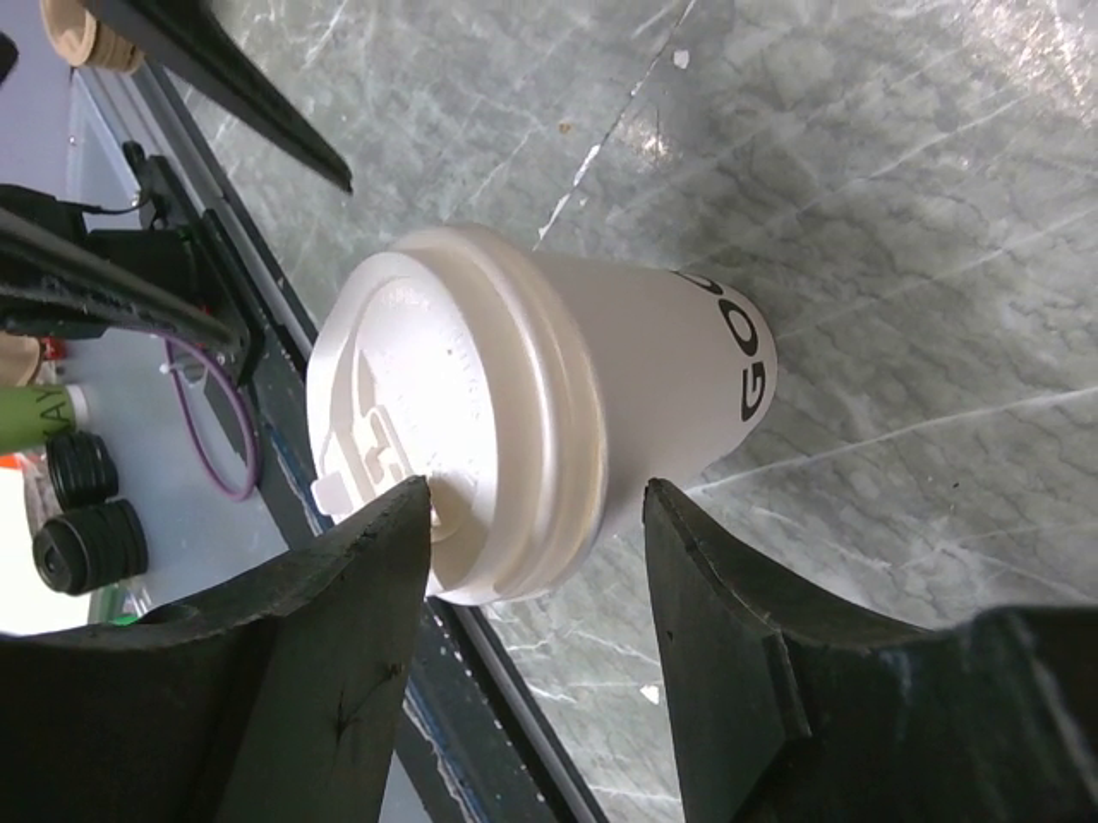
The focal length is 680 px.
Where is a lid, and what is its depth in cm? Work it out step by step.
Position in the image: (440, 378)
Edge pixels: (445, 230), (466, 603)
Apparent span = √((466 − 445)² + (603 − 230)²) = 374 px
Physical span ≈ 7.8 cm
Distance = focal length × physical span / apparent span = 680 × 7.8 / 374 = 14.2 cm
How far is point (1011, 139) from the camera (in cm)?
16.9
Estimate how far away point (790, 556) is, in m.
0.230
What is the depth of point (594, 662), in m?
0.302
